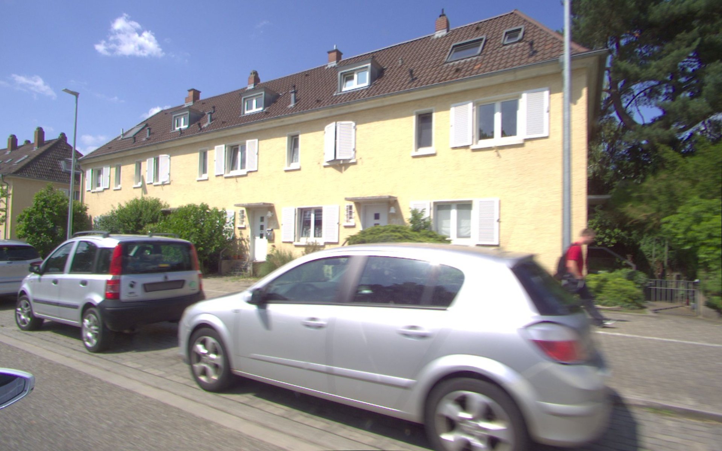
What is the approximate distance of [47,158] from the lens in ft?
104

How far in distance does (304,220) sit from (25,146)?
1497 inches

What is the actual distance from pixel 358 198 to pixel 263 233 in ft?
18.4

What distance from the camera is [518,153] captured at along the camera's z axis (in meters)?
10.6

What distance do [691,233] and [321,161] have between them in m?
11.0

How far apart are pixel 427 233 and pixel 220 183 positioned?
1064 cm

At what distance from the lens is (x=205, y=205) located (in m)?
14.9

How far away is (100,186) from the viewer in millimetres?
23089

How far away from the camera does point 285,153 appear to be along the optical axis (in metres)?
15.1

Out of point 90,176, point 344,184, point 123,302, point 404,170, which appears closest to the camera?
point 123,302

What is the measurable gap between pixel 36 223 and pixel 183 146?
32.4 ft

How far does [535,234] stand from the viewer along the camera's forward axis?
10.3m

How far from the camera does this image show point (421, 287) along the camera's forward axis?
13.2 feet

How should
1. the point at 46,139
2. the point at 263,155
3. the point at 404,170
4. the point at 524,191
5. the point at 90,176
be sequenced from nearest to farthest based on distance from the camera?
the point at 524,191 < the point at 404,170 < the point at 263,155 < the point at 90,176 < the point at 46,139

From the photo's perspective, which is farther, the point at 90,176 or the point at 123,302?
the point at 90,176

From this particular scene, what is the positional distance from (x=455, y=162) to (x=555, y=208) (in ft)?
10.3

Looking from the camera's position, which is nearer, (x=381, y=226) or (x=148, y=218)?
(x=381, y=226)

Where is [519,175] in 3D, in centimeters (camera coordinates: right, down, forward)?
(450, -157, 1055)

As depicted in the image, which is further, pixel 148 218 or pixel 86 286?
pixel 148 218

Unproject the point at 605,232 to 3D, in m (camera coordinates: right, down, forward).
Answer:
(12.63, 0.02, 19.08)

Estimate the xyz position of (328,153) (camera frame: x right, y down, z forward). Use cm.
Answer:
(-122, -284, 1388)

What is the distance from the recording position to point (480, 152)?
1113 centimetres

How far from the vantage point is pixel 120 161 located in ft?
71.1
